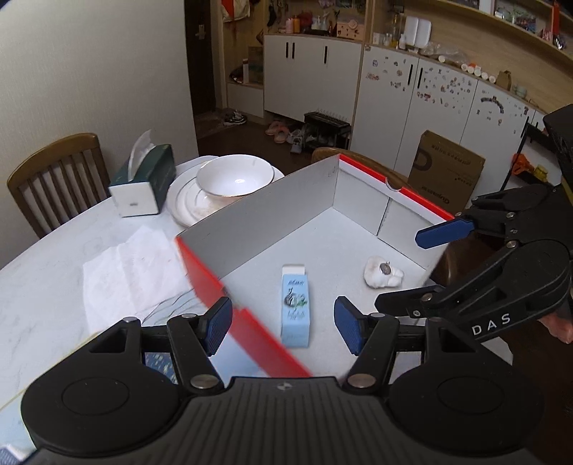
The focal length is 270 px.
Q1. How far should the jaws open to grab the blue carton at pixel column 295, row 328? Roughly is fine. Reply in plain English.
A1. Something like 0.03 m.

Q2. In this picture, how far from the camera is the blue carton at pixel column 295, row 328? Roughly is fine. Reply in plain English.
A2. The depth is 0.28 m.

